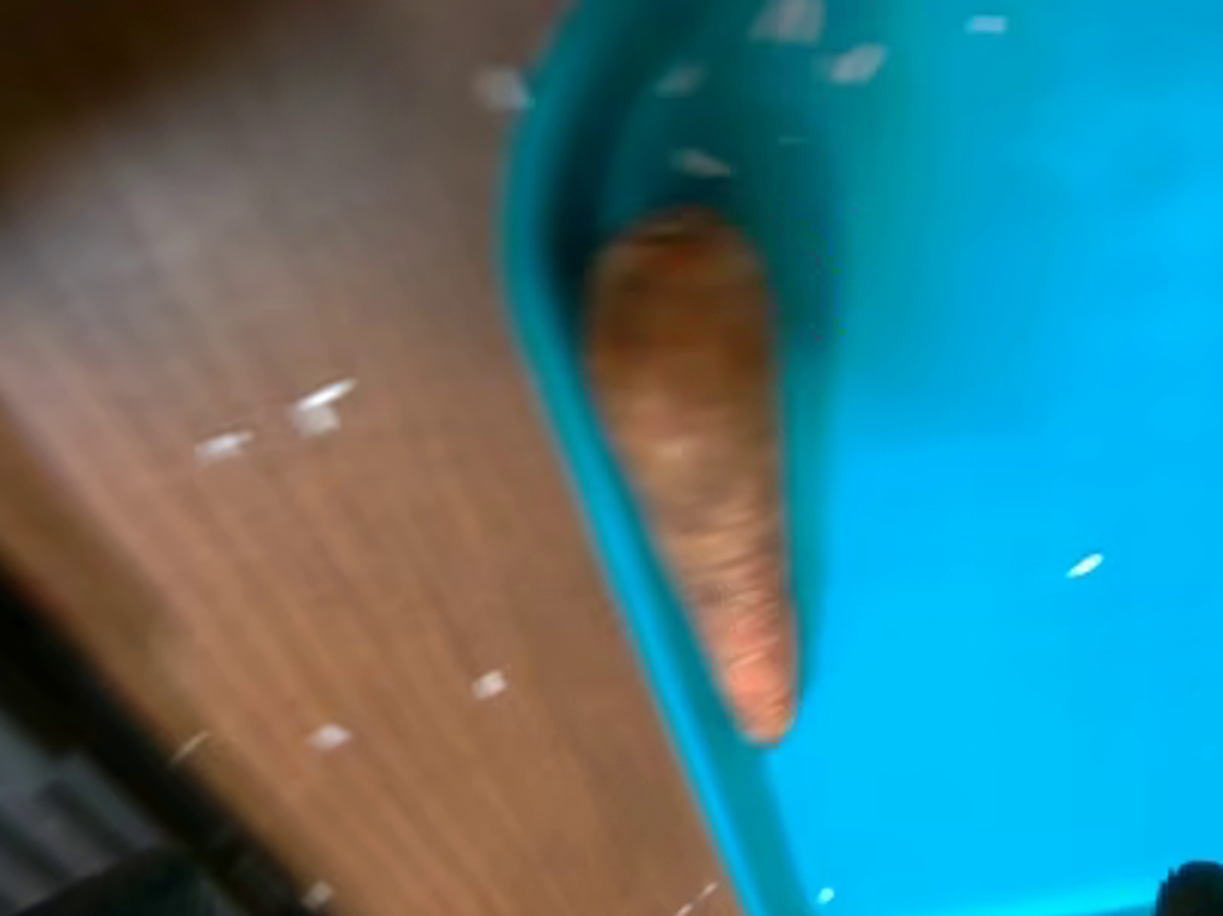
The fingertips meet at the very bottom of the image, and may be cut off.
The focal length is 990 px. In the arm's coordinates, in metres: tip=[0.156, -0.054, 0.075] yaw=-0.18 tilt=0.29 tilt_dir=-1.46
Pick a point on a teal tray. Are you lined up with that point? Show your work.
Teal tray: pixel (1212, 248)
Spot straight below the gripper: (642, 498)
Error right in the image ≈ 0.086 m
Error up in the image ≈ 0.025 m
Image right, in the arm's axes = (cos(yaw), sin(yaw)) = (cos(-0.18), sin(-0.18)) = (0.984, -0.179)
Image up, in the arm's axes = (-sin(yaw), cos(yaw)) = (0.179, 0.984)
Move = error right · image right + error up · image up = 0.086 · (0.984, -0.179) + 0.025 · (0.179, 0.984) = (0.089, 0.009) m
Target = tip + move = (0.156, -0.054) + (0.089, 0.009) = (0.245, -0.045) m
Distance to move = √(0.089² + 0.009²) = 0.089 m
Lined up (within 0.02 m)? 0.089 ≥ 0.02, so no
